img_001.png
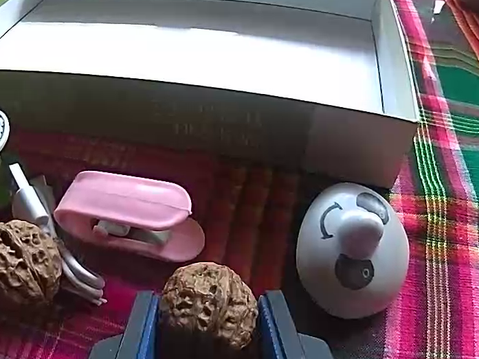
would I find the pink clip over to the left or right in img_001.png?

left

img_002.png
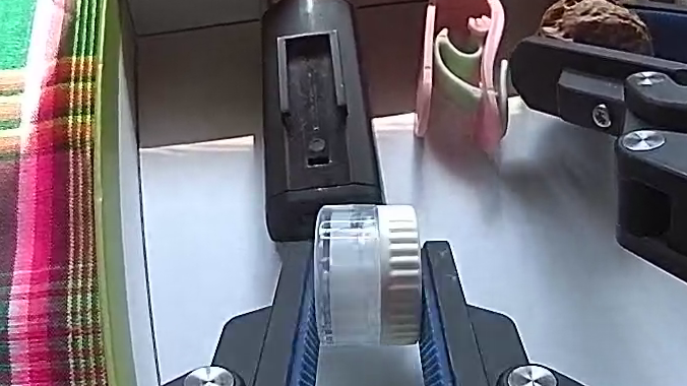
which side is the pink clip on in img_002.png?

right

